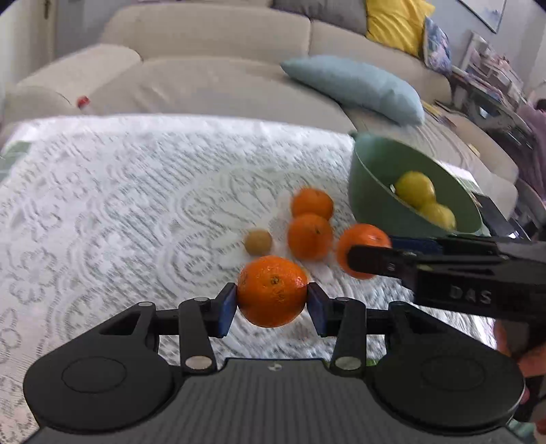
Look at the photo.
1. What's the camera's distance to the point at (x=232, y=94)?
21.1 inches
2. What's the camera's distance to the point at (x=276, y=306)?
5.2 inches
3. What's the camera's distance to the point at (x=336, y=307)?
4.2 inches
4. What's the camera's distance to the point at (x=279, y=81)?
26.0 inches
